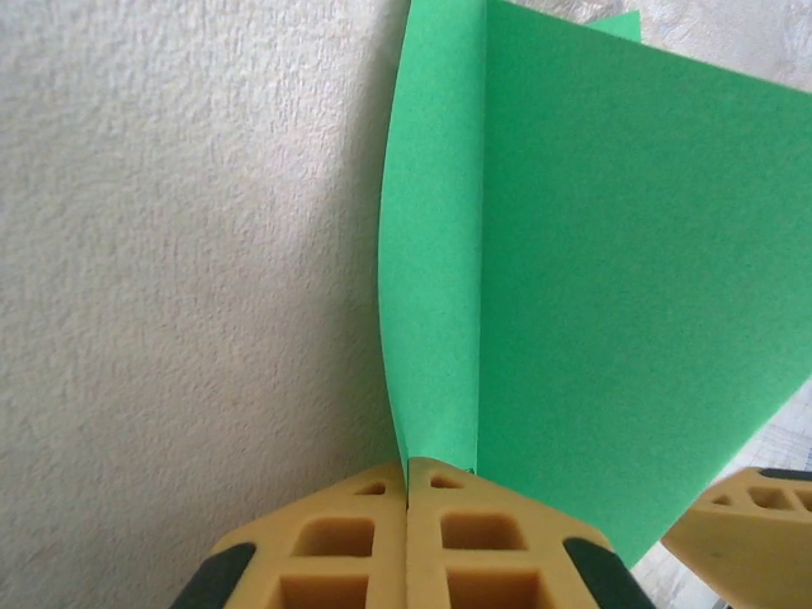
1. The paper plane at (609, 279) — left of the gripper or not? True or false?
False
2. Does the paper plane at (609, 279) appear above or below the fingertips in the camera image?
Above
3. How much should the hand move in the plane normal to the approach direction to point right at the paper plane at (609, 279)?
Right: 3.9 cm / up: 3.4 cm
